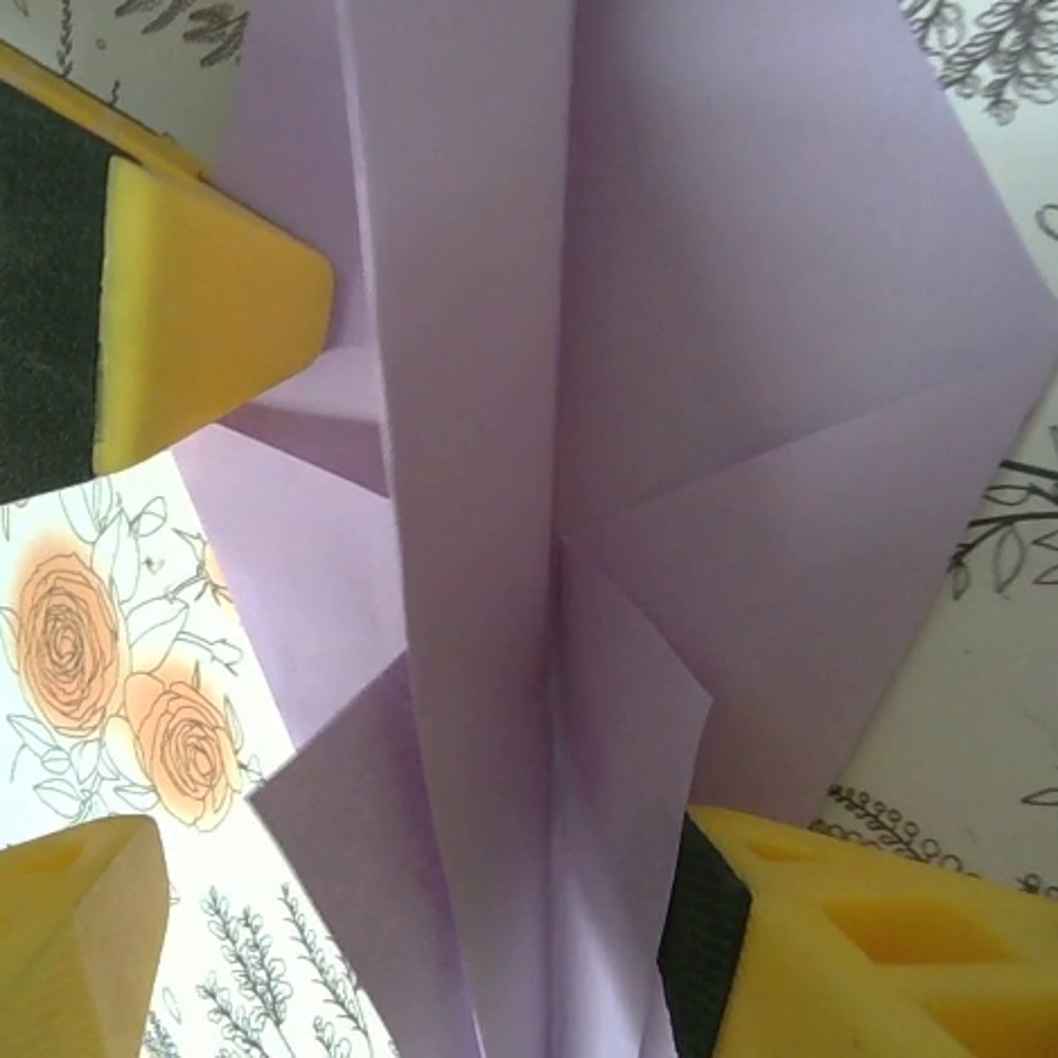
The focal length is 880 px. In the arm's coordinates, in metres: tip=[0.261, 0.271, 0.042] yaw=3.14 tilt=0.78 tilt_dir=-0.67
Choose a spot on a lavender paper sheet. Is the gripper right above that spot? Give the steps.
Lavender paper sheet: pixel (763, 346)
Where the gripper would land: (463, 826)
Gap right in the picture ≈ 0.029 m
Gap up in the picture ≈ 0.054 m
Picture right, in the arm's axes = (cos(yaw), sin(yaw)) = (cos(3.14), sin(3.14)) = (-1.000, 0.002)
Picture up, in the arm's axes = (-sin(yaw), cos(yaw)) = (-0.002, -1.000)
Move = gap right × picture right + gap up × picture up = 0.029 × (-1.000, 0.002) + 0.054 × (-0.002, -1.000) = (-0.029, -0.054) m
Goal = tip + move = (0.261, 0.271) + (-0.029, -0.054) = (0.232, 0.217) m
Length of the move = √((-0.029)² + (-0.054)²) = 0.061 m
Lined up (within 0.02 m)? 0.061 ≥ 0.02, so no
